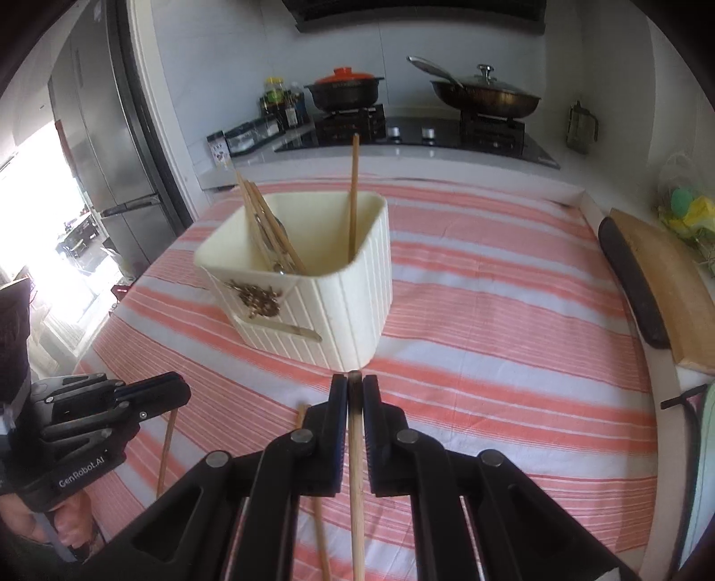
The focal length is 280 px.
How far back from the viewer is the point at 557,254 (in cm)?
33.0

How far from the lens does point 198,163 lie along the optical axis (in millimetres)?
668

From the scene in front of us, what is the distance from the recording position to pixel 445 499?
0.049m

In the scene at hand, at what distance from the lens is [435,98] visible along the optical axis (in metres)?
0.772

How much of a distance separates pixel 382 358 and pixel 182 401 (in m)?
0.183

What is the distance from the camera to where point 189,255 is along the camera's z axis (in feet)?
1.500

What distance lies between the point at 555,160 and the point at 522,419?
2.193 ft

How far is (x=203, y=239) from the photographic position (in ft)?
1.599

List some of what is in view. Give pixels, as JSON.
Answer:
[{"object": "fridge", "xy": [107, 156]}, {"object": "wooden cutting board", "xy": [669, 286]}]

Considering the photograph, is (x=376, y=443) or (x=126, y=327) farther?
(x=126, y=327)

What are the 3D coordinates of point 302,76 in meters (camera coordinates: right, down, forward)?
(-0.206, -0.961, 0.817)

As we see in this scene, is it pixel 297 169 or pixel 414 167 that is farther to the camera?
pixel 297 169

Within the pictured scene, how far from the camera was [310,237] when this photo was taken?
0.978ft

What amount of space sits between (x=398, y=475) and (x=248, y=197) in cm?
29.8

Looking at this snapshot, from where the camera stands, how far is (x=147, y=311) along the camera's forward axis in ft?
1.209

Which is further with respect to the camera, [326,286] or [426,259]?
[426,259]

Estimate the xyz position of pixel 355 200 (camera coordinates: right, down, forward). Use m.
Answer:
(0.003, -0.104, 0.250)

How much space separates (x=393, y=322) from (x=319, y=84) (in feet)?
2.436
